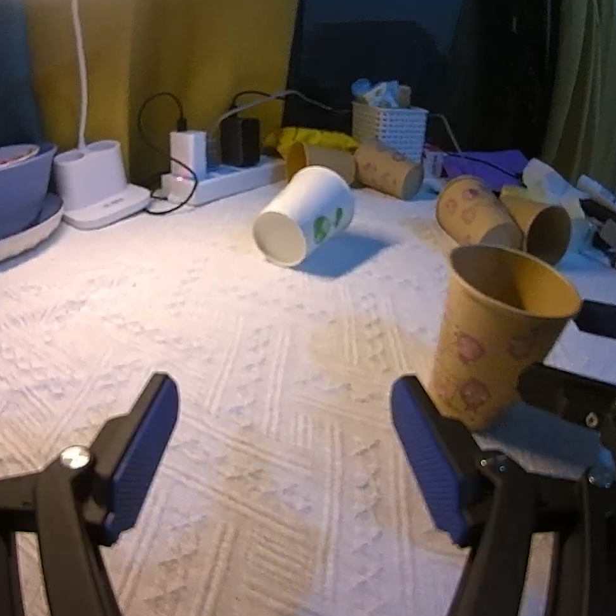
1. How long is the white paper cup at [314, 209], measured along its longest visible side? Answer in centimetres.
10.1 centimetres.
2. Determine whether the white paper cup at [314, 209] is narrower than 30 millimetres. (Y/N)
N.
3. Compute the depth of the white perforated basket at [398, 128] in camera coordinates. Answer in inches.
22.4 inches.
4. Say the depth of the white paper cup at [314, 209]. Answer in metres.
0.324 metres.
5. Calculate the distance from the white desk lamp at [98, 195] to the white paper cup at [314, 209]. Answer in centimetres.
27.2 centimetres.
